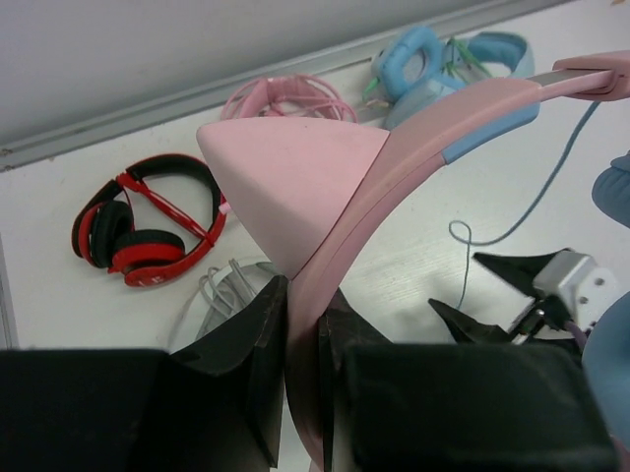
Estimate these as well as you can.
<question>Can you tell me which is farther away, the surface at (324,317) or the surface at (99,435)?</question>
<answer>The surface at (324,317).</answer>
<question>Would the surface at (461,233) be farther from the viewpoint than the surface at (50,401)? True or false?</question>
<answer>True.</answer>
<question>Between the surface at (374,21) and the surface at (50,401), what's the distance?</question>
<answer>Around 72.4 centimetres.</answer>
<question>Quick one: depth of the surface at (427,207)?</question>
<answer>Around 55.8 centimetres.</answer>
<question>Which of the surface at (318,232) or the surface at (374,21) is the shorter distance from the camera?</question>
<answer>The surface at (318,232).</answer>
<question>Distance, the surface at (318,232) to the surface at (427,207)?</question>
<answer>Around 48.2 centimetres.</answer>
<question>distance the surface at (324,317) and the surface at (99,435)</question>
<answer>Around 7.3 centimetres.</answer>
